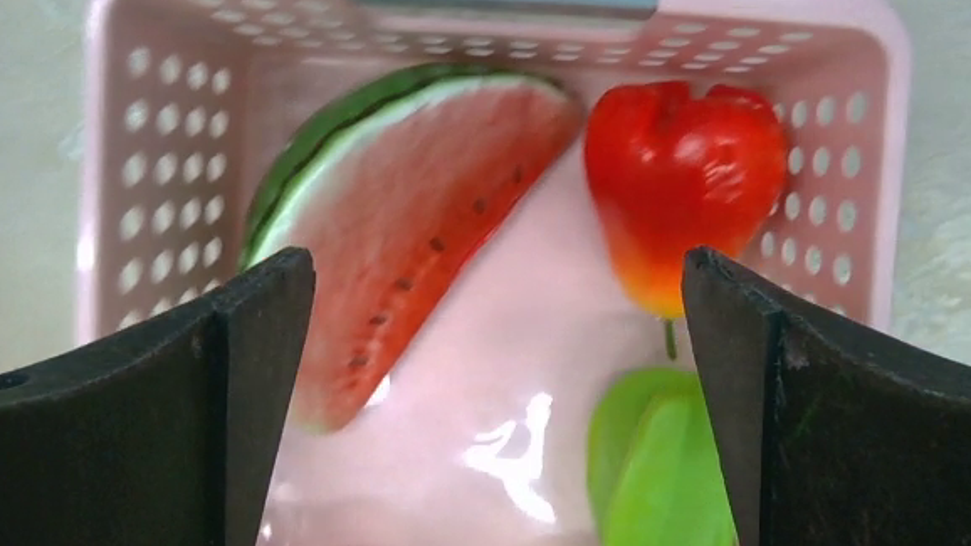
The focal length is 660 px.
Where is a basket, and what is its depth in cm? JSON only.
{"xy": [219, 44], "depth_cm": 20.8}
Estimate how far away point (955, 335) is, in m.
0.253
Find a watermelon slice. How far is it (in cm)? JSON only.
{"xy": [398, 178], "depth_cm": 19.9}
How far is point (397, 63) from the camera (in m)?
0.241
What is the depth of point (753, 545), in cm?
10.9
